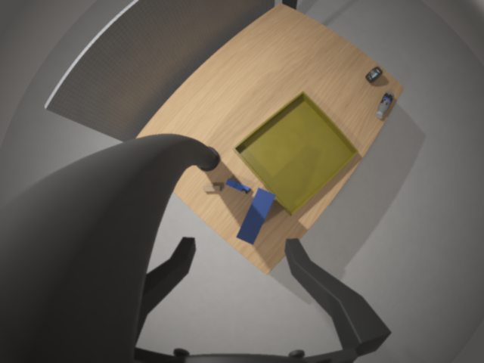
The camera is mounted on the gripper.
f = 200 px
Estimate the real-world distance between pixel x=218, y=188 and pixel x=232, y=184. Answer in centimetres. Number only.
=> 5.1
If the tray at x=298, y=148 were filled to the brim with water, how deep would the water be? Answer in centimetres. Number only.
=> 3.8
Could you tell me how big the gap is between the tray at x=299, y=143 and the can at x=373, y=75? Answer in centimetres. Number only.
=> 29.0
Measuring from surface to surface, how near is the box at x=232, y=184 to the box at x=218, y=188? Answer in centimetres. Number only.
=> 2.1
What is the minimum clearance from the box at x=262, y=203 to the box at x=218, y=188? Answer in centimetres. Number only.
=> 12.1
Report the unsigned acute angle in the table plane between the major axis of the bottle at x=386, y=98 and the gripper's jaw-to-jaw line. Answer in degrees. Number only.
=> 52
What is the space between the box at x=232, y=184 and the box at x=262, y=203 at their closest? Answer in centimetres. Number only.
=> 3.2
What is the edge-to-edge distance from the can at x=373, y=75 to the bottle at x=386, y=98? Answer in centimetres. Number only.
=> 6.8
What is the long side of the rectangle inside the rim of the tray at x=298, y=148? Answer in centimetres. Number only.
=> 32.6
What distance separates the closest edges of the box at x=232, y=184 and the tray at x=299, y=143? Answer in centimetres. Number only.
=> 4.1
